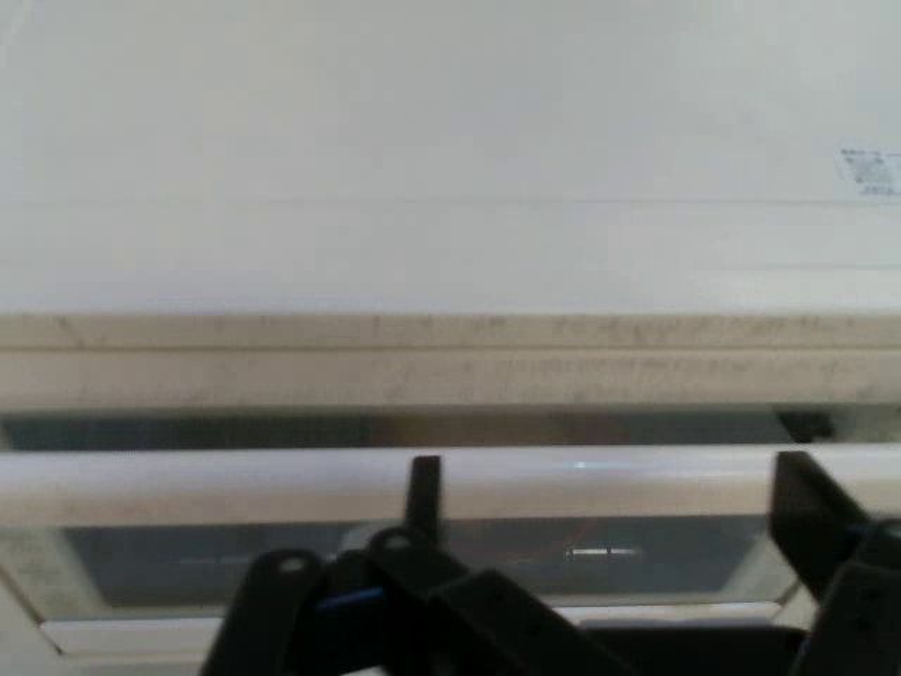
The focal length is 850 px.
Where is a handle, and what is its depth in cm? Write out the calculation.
Position in the image: (211, 483)
Edges: (387, 449), (388, 516)
Apparent span = √((388 - 387)² + (516 - 449)²) = 67 px
Actual span ≈ 2.1 cm
Depth = focal length × actual span / apparent span = 850 × 2.1 / 67 = 26.6 cm
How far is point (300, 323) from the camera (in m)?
0.28
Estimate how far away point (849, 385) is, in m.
0.31
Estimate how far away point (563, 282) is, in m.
0.29
